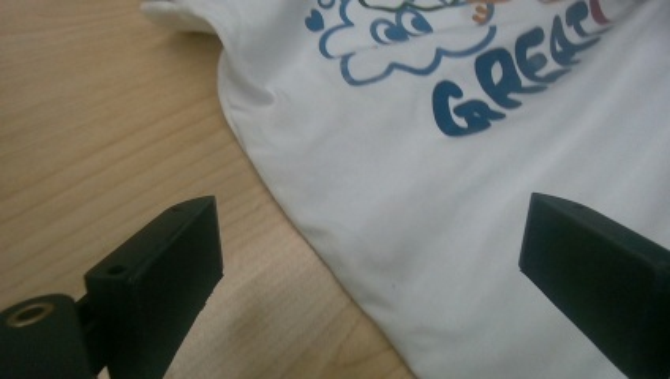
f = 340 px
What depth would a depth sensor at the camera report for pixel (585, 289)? 7.5 centimetres
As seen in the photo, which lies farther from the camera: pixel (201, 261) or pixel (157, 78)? Pixel (157, 78)
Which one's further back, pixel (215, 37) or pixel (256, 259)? Pixel (215, 37)
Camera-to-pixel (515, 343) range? 13.0 centimetres
